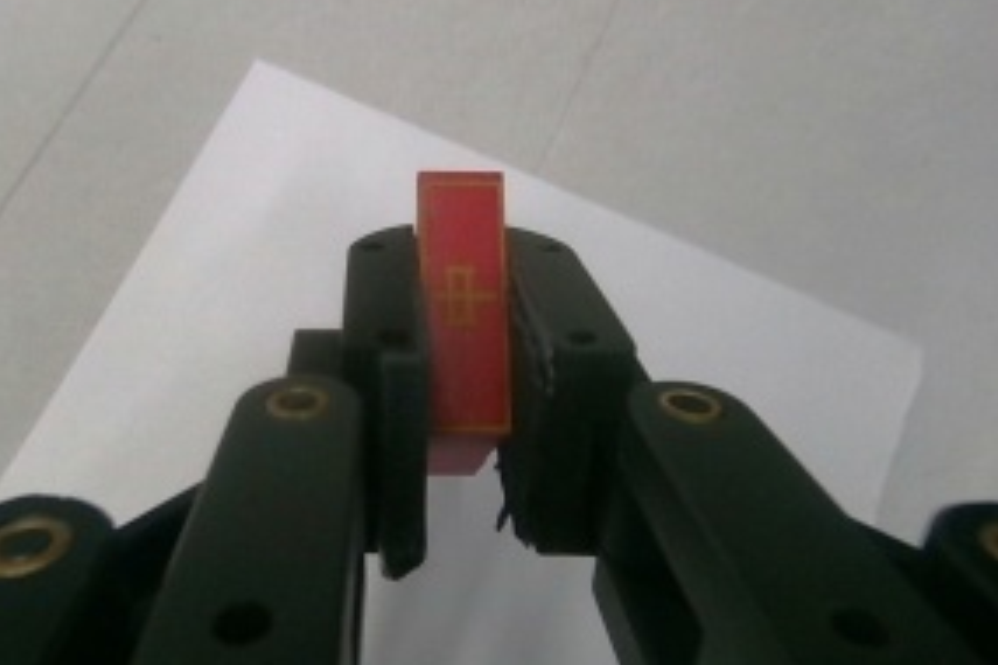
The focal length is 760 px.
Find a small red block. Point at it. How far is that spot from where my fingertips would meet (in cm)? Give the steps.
Where the fingertips would meet: pixel (433, 331), depth ≈ 10.8 cm
Small red block: pixel (463, 316), depth ≈ 10.5 cm
Forward = object depth - fingertip depth = 10.5 - 10.8 = -0.3 cm
Right of the fingertips ≈ 0.4 cm
Down from the fingertips ≈ -0.2 cm
Distance = sqrt(forward^2 + right^2 + down^2) = sqrt((-0.3)^2 + 0.4^2 + (-0.2)^2) = 0.5 cm
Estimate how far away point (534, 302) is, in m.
0.095
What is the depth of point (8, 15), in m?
0.159
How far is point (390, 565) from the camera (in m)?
0.092
